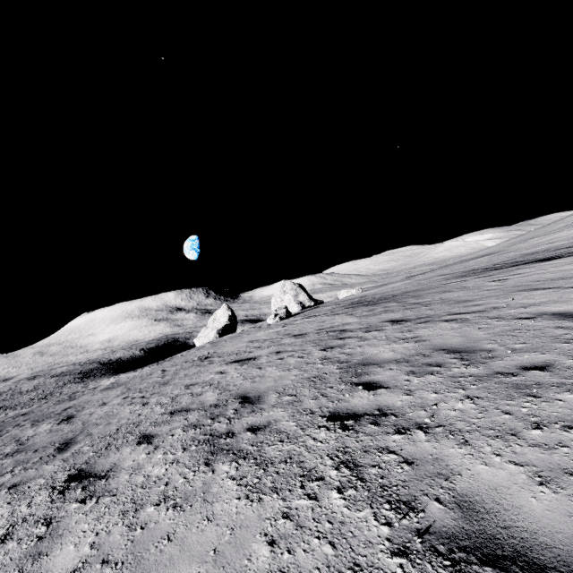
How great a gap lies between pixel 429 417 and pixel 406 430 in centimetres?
37

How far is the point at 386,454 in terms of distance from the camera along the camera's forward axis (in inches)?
121

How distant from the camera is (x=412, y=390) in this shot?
14.1 feet

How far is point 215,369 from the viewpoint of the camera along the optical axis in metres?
10.0

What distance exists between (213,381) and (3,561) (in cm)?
515

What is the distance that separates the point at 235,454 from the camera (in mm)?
3812

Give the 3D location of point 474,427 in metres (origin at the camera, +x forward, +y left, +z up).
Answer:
(3.14, -2.06, -1.54)

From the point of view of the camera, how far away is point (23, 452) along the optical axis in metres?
6.43

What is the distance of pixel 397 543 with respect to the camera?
2.12 meters

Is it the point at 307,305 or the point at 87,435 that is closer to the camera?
the point at 87,435

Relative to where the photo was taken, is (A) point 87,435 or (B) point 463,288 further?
(B) point 463,288

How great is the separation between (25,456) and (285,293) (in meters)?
39.4

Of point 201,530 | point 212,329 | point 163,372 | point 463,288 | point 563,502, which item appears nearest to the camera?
point 563,502

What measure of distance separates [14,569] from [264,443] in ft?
8.86

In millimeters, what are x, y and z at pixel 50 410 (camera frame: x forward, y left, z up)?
(11727, 9656, -5075)

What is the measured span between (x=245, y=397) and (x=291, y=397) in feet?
3.90

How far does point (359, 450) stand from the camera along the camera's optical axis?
128 inches

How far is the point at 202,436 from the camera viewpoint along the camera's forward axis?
15.1ft

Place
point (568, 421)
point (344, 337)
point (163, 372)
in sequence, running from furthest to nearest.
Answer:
point (163, 372) > point (344, 337) > point (568, 421)

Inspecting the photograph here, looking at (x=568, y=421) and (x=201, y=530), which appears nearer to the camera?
(x=201, y=530)

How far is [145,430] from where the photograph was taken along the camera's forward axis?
18.7ft

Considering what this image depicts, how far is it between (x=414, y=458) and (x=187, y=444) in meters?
3.33

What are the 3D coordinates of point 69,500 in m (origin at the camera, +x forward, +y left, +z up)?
(3.82, 2.89, -2.85)
